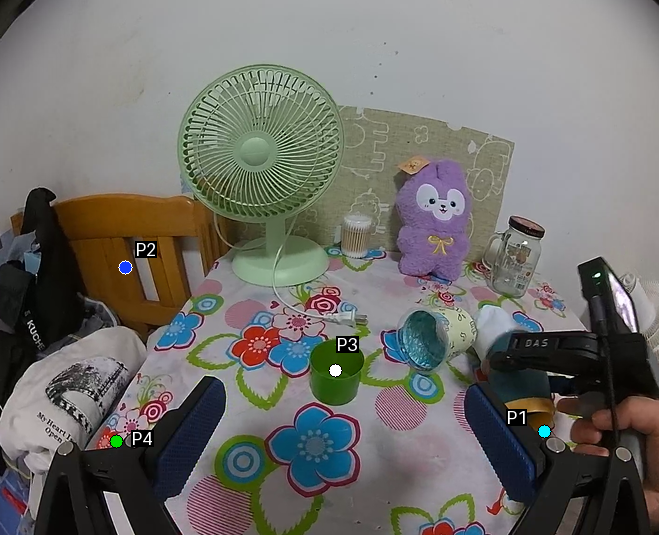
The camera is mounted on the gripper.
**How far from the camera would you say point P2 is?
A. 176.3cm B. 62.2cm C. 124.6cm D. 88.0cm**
B. 62.2cm

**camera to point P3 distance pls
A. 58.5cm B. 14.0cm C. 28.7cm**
C. 28.7cm

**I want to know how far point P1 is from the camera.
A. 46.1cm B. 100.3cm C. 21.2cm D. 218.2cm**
C. 21.2cm

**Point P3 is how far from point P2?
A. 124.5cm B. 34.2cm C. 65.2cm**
C. 65.2cm

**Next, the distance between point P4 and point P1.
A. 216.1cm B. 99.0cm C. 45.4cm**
C. 45.4cm

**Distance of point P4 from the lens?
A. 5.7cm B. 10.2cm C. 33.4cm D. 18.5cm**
D. 18.5cm

